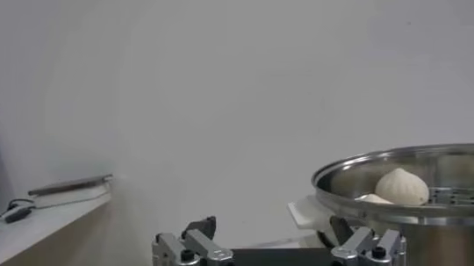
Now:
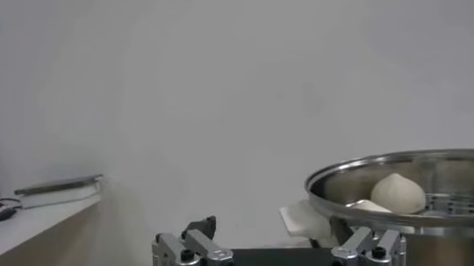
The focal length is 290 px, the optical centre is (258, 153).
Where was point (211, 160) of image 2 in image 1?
[218, 158]
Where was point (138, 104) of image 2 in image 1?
[145, 105]
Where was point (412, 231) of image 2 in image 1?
[416, 221]
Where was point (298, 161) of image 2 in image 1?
[303, 158]
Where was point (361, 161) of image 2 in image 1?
[365, 157]
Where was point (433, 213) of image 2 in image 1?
[436, 205]
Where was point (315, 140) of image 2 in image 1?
[319, 138]
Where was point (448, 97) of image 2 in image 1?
[449, 92]
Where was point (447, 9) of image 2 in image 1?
[447, 6]
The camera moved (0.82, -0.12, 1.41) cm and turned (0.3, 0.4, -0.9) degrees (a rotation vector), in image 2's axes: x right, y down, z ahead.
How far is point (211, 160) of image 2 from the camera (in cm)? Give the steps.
In image 1: (218, 158)
Lens distortion: small
Corrected for the turn = (218, 158) rotated by (-0.3, -0.4, 0.9) degrees = (216, 159)
Shift in x = 216 - 211 = 5 px, too small to triangulate
Estimated depth: about 66.4 cm
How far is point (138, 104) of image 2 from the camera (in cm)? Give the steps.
In image 1: (145, 105)
Lens distortion: small
Corrected for the turn = (145, 105) rotated by (-0.3, -0.4, 0.9) degrees = (144, 105)
Shift in x = 144 - 138 = 6 px, too small to triangulate
Estimated depth: about 64.1 cm
